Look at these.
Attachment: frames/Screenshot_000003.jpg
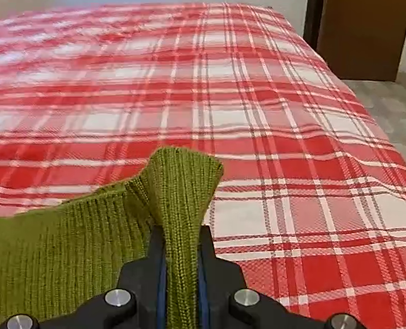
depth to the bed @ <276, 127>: 381 mm
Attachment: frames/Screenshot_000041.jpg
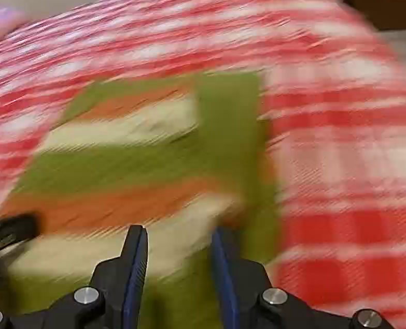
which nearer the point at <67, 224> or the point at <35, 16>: The point at <67, 224>
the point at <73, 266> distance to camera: 159 mm
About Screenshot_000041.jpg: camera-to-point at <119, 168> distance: 221 mm
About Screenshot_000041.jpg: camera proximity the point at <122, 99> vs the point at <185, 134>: The point at <185, 134>
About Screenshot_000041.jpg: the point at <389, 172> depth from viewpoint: 219 mm
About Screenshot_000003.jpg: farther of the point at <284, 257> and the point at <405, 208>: The point at <405, 208>
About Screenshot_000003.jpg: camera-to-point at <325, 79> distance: 526 mm
